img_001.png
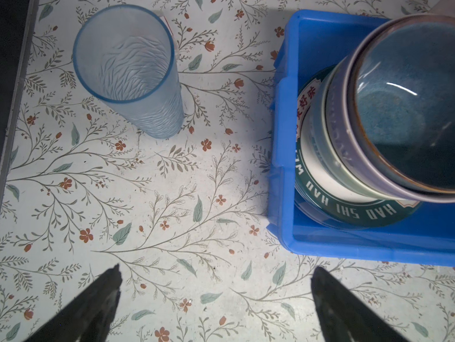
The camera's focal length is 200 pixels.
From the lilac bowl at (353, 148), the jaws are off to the left as seen in the photo.
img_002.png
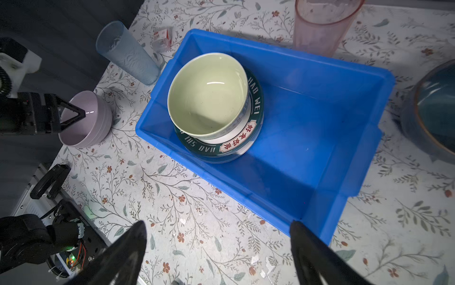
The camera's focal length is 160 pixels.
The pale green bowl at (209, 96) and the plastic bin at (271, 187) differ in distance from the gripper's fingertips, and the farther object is the pale green bowl.
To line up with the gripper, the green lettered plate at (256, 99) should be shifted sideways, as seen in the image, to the left.
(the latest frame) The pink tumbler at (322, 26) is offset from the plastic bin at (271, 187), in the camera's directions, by 39 mm right, 227 mm up and 93 mm back.
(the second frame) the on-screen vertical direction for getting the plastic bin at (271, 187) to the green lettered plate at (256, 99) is up
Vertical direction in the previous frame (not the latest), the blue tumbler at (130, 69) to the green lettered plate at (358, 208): down.
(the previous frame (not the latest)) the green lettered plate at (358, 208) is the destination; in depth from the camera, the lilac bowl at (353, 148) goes farther
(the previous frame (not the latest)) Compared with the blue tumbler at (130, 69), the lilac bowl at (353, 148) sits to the right in the photo.
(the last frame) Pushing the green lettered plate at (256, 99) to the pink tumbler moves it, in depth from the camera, closer
